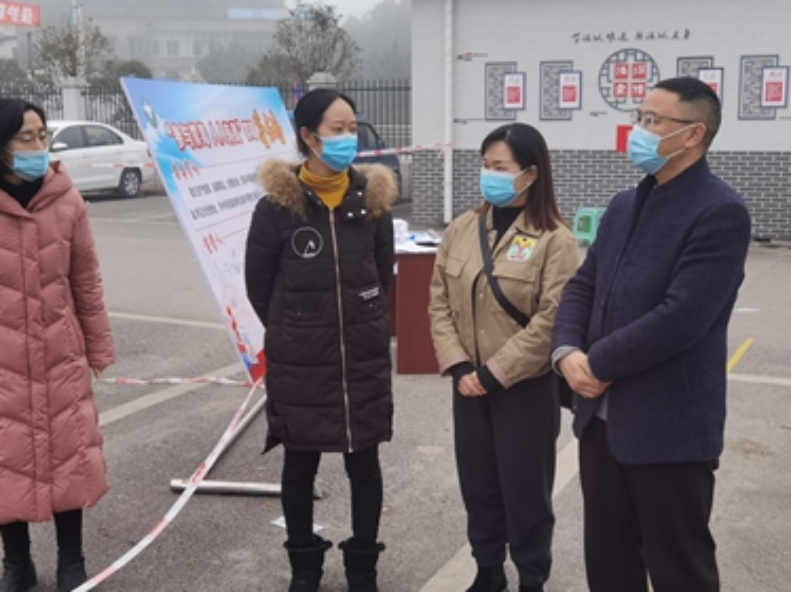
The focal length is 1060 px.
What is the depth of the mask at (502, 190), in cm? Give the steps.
Endpoints: (480, 193), (519, 193)
Actual size ≈ 11.5 cm
Size in the image = 519 − 480 = 39 px
Depth = focal length × actual size / size in the image = 1060 × 11.5 / 39 = 312.6 cm
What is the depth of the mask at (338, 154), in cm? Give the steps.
Endpoints: (318, 153), (356, 153)
Actual size ≈ 11.4 cm
Size in the image = 356 − 318 = 38 px
Depth = focal length × actual size / size in the image = 1060 × 11.4 / 38 = 318.0 cm
